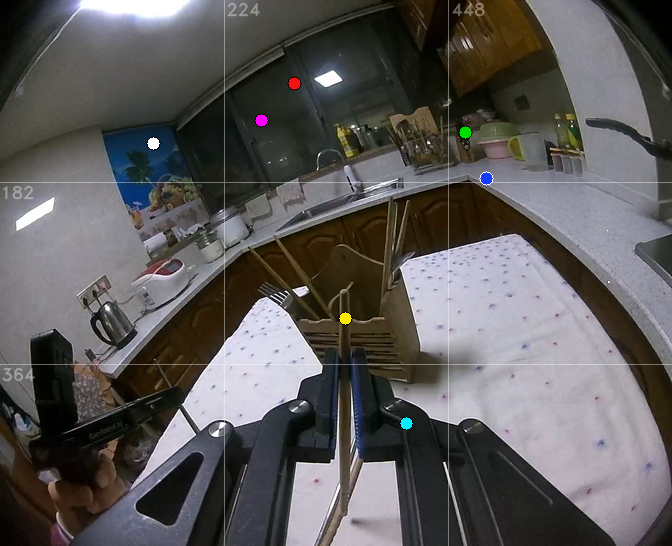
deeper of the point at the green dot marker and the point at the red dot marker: point at the red dot marker
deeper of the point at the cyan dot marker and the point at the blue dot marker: point at the blue dot marker
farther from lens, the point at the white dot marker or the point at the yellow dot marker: point at the white dot marker
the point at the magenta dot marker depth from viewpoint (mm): 1773
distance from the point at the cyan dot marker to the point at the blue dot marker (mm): 1129
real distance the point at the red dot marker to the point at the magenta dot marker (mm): 428
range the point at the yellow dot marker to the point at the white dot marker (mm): 2576
